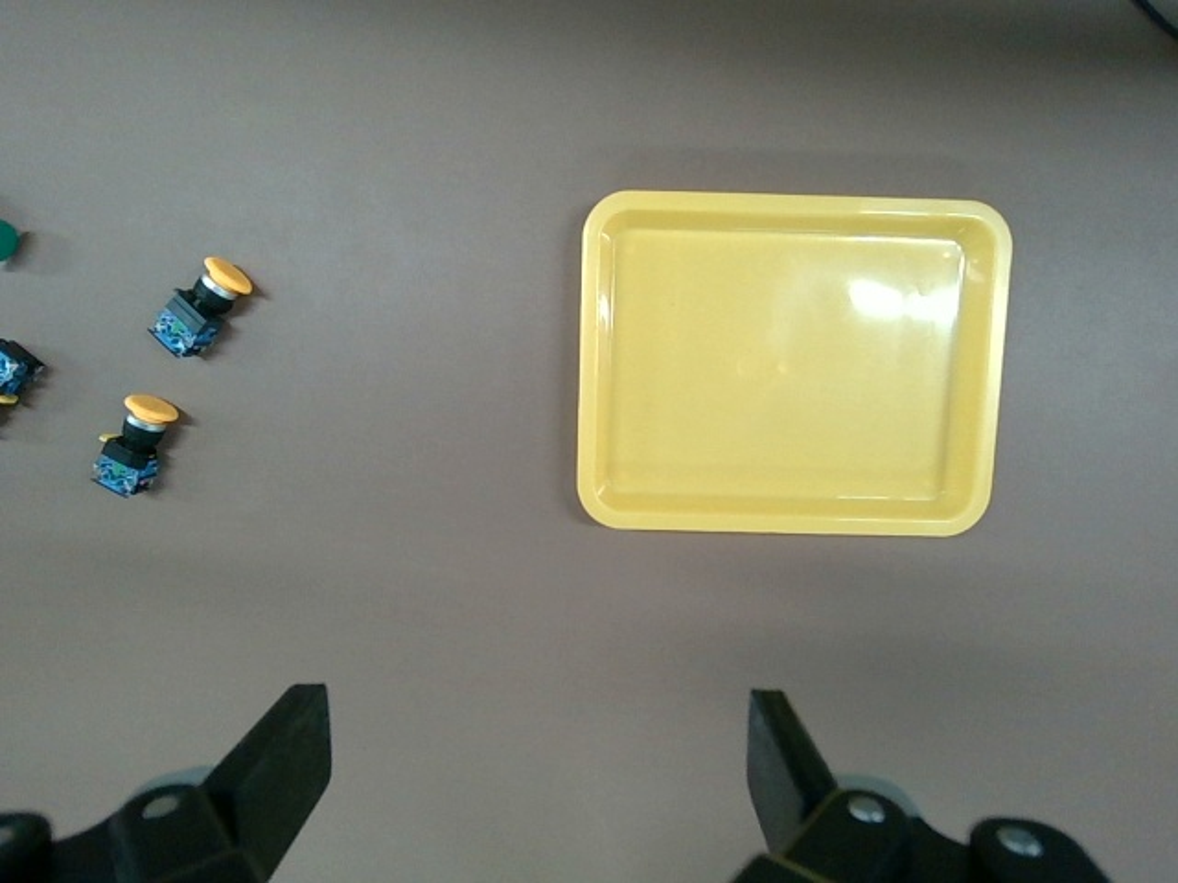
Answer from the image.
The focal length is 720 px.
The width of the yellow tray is 0.333 m.
